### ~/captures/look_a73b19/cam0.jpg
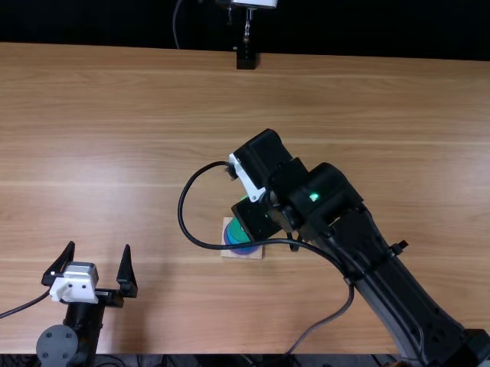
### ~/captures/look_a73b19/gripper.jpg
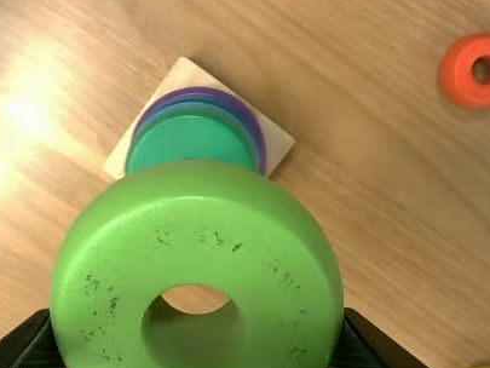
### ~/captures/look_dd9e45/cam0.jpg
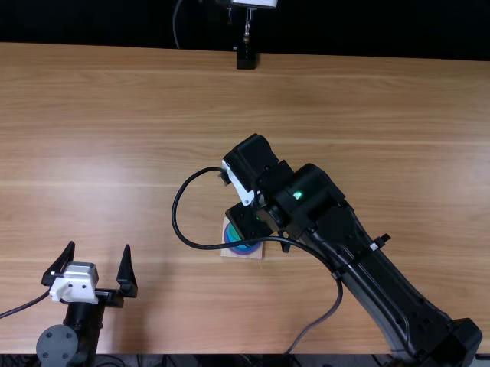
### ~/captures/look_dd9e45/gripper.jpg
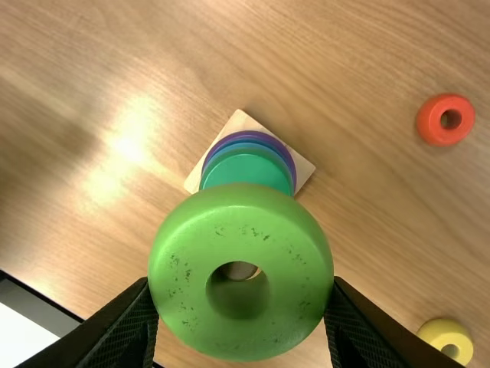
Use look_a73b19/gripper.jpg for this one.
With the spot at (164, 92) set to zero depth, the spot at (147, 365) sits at -0.187m.
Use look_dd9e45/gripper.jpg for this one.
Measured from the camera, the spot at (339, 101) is 0.261m away.
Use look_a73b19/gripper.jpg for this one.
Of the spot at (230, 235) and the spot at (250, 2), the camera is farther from the spot at (250, 2).
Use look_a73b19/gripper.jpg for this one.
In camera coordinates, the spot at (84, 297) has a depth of 0.079m.
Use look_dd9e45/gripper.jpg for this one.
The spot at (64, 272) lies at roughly 0.301m from the camera.
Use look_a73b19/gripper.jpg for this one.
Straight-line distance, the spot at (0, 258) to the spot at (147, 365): 0.264m.
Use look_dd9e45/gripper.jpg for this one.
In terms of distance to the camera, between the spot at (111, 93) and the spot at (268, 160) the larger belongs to the spot at (111, 93).
